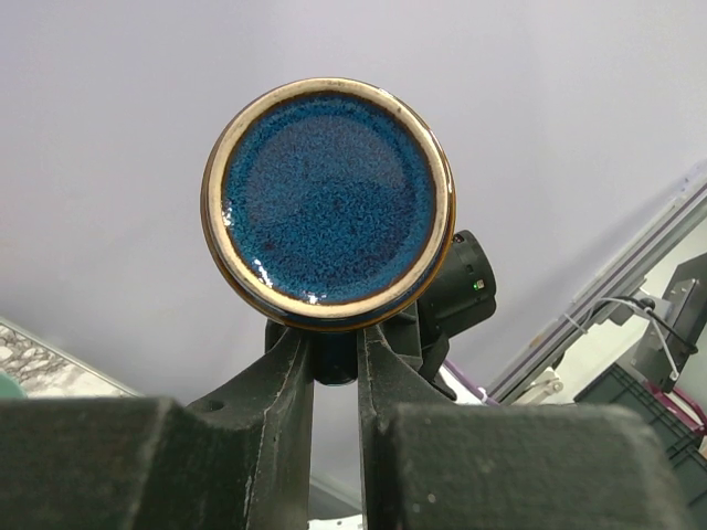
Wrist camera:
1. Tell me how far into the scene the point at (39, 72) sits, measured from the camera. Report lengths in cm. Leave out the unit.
55.2
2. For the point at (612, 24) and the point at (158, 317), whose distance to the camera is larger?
point at (158, 317)
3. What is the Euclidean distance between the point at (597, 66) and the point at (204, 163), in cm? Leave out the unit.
55.3
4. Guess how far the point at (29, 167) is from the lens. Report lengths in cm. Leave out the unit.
59.1
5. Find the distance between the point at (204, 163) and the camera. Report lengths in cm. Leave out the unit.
60.3
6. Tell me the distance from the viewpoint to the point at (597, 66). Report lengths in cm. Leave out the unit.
57.9
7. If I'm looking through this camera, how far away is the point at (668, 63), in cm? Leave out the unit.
58.6
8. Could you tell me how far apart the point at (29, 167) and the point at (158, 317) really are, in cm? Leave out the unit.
27.3
